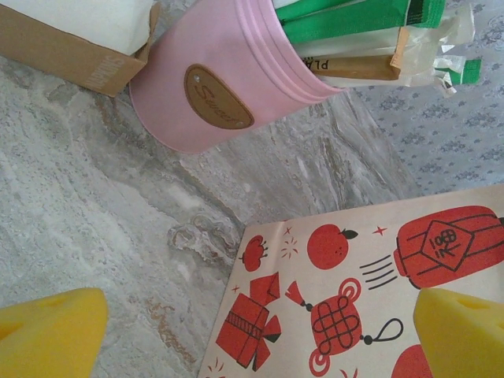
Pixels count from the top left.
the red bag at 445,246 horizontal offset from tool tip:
4 inches right
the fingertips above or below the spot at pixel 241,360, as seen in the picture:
above
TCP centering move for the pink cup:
1 inch left, then 2 inches up
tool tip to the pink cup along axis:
5 inches
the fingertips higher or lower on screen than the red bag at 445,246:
lower
